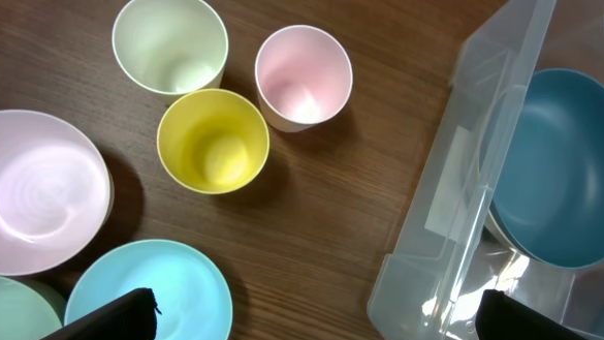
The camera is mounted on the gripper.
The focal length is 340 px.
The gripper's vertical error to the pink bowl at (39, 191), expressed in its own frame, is 2.2 inches down.
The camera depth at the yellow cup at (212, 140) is 12.4 inches.
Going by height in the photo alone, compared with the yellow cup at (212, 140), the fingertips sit lower.
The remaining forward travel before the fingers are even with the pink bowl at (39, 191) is 7.0 inches.
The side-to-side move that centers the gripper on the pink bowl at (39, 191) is 9.3 inches to the left.
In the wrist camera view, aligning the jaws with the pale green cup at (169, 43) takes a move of 5.1 inches to the left and 2.2 inches up.
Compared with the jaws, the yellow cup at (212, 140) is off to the left.
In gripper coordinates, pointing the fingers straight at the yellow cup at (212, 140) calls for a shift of 3.9 inches to the left and 1.1 inches down.
